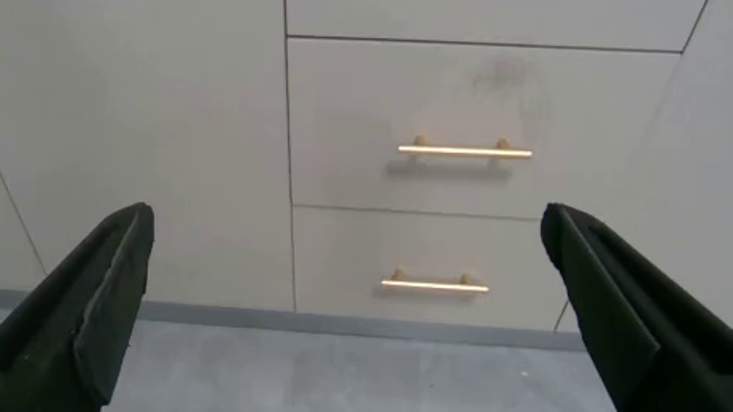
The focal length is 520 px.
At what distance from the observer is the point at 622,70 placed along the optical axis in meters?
0.57

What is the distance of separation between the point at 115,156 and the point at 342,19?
1.074 ft

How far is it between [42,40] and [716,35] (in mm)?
692

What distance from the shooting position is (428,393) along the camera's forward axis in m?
0.81

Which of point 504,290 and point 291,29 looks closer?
point 291,29

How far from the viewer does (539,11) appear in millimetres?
531

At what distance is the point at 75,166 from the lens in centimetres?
63.0

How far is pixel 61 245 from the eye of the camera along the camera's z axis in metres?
0.71

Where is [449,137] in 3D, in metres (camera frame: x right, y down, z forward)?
(0.092, -0.077, 0.610)

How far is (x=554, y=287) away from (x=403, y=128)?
336 mm

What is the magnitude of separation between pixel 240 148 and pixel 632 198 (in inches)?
18.77

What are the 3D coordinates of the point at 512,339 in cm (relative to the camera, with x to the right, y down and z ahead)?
(24.4, 22.7, 89.4)

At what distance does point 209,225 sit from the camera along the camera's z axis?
0.69m

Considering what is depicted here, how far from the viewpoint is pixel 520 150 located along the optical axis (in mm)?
618

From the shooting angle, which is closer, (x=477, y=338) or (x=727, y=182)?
(x=727, y=182)

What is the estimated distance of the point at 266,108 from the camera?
1.930 feet

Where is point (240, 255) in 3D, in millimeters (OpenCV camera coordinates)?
(-179, 70, 720)

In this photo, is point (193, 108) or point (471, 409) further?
point (471, 409)

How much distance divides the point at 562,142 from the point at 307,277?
37.4 cm

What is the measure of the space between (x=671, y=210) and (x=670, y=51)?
0.691ft

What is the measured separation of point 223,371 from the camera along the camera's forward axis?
80.4cm
